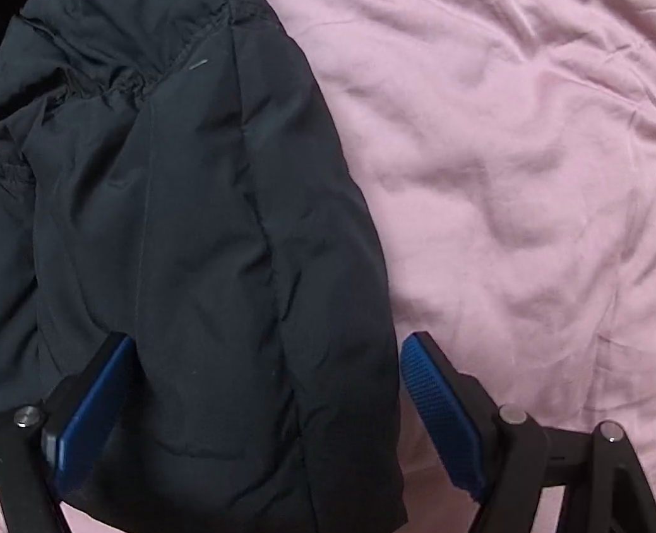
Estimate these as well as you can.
Checking: how far is the spot at pixel x=155, y=405 from my camera right now?
=> about 9.7 cm
At which pixel can you see the bedspread, and how far away, in centimeters?
=> x=528, y=57, 14.2 cm
